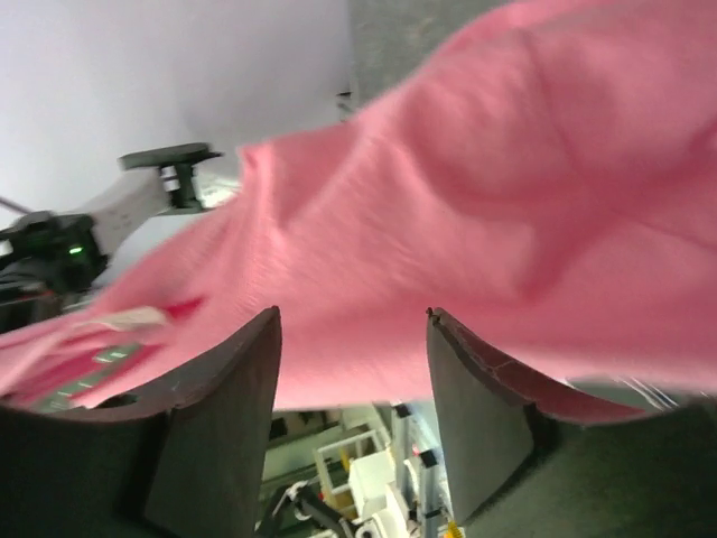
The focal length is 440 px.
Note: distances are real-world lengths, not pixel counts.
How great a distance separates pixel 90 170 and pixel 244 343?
0.747 metres

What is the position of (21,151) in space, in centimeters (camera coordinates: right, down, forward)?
(-51.5, -18.1, 66.2)

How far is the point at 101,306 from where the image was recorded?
213mm

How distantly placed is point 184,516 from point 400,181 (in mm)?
153

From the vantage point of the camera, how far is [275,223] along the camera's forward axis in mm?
202

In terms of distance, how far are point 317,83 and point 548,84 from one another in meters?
0.640

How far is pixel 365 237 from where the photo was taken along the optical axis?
195mm

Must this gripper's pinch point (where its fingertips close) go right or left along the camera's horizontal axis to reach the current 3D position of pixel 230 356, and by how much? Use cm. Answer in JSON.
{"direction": "left", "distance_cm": 2.7}

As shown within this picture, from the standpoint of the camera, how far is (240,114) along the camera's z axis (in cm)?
74.1

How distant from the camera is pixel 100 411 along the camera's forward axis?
65 mm

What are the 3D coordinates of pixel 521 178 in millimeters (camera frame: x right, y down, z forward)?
(71, -40, 191)

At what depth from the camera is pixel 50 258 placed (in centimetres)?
40.4

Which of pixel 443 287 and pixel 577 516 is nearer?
pixel 577 516

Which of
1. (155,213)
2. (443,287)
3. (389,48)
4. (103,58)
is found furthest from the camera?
(103,58)

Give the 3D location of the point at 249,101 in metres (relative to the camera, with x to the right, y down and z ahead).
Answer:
(-0.184, -0.285, 0.735)

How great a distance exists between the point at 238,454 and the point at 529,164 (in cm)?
16.3

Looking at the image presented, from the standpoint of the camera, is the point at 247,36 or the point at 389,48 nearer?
the point at 389,48

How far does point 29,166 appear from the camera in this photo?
0.674 m

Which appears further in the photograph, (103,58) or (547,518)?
(103,58)

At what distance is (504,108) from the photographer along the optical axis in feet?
0.610

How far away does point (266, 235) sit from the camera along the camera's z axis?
0.669 feet

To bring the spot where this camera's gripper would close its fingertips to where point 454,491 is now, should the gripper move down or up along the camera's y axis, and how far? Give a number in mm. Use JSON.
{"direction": "down", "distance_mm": 39}

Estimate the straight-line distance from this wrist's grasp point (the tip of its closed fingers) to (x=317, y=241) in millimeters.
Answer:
59

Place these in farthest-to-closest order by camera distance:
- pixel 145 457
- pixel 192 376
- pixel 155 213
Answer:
pixel 155 213, pixel 192 376, pixel 145 457

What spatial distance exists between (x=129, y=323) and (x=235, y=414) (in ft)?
0.468

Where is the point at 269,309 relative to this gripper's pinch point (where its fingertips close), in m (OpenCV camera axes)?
(-0.027, -0.004, -0.008)

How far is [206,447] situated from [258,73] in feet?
2.446
